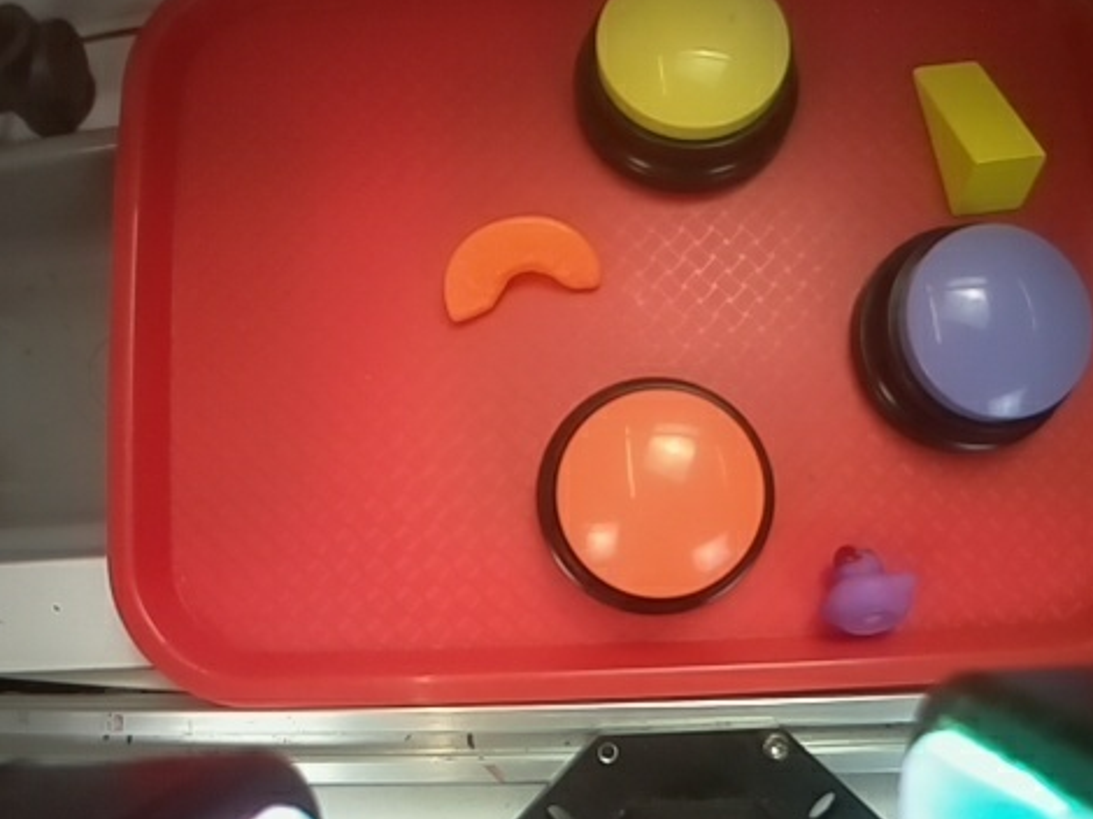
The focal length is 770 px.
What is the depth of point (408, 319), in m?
0.295
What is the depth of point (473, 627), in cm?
28.9
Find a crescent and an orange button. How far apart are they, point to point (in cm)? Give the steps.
Crescent: pixel (519, 266), depth ≈ 28.9 cm
Orange button: pixel (656, 496), depth ≈ 26.4 cm
Offset across the image ≈ 10.2 cm
Depth offset = 28.9 − 26.4 = 2.5 cm
Distance = √(offset across the image² + depth offset²) = √(10.2² + 2.5²) = 10.5 cm
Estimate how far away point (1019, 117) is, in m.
0.309
